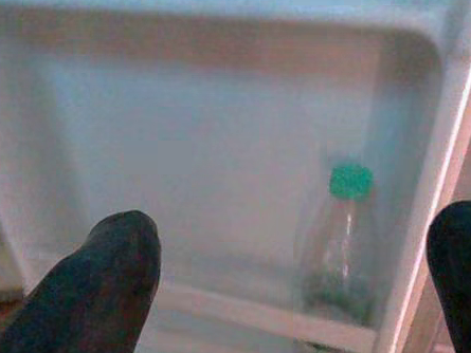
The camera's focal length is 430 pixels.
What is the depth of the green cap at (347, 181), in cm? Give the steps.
True span: about 2.9 cm
Edges: (330, 181), (372, 181)
Span in pixels = 372 - 330 = 42 px
Depth = focal length * true span / span in pixels = 430 * 2.9 / 42 = 29.7 cm
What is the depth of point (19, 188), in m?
0.358
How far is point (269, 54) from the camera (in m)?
0.267
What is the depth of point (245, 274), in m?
0.384
